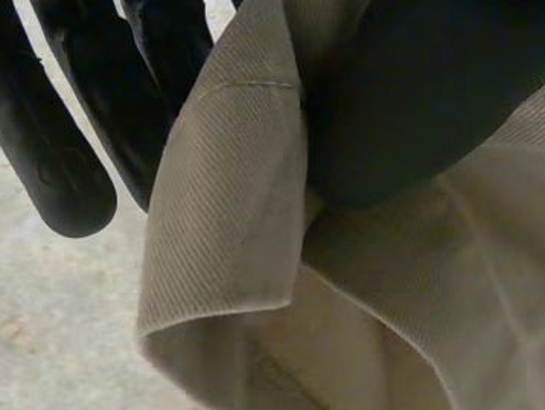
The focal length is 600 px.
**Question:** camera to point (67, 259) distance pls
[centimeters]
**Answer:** 69.4 centimetres

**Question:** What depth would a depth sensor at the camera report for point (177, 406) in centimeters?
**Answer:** 71.1 centimetres

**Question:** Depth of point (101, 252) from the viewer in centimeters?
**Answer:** 70.7 centimetres

